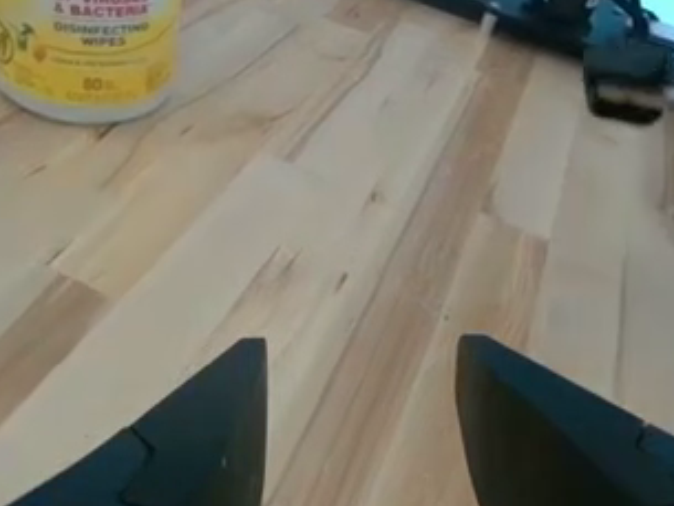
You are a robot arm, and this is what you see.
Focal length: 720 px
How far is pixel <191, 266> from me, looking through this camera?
Roughly 33.8 centimetres from the viewpoint.

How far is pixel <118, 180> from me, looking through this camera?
Roughly 37.2 centimetres from the viewpoint.

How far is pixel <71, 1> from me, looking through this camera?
Roughly 35.1 centimetres from the viewpoint.

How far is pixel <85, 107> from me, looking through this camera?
Roughly 39.0 centimetres from the viewpoint.

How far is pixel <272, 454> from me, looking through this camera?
Roughly 27.3 centimetres from the viewpoint.

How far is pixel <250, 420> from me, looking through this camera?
Roughly 8.3 centimetres from the viewpoint.

